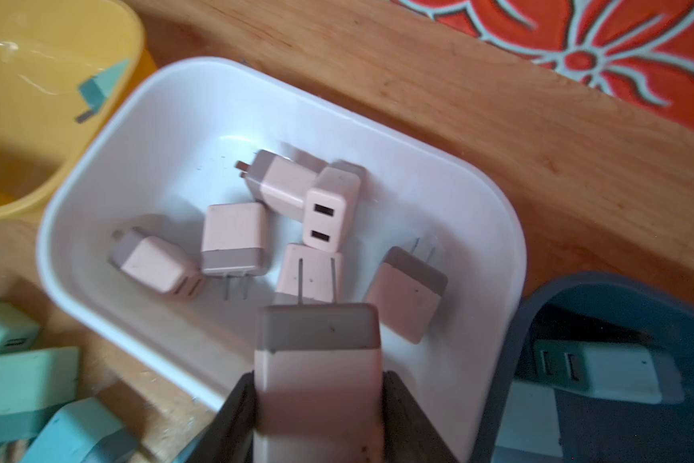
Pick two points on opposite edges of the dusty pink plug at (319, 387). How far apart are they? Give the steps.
Actual span ≈ 3.8 cm
Opposite edges: (255, 388), (381, 387)
Span in pixels = √((381 − 255)² + (388 − 387)²) = 126 px
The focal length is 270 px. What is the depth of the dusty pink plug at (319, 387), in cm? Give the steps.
Depth = focal length × actual span / span in pixels = 270 × 3.8 / 126 = 8.1 cm
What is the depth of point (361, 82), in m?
0.248
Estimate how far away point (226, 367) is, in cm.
15.5
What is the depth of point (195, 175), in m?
0.222
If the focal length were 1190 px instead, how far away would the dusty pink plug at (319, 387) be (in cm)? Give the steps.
Depth = focal length × actual span / span in pixels = 1190 × 3.8 / 126 = 35.9 cm
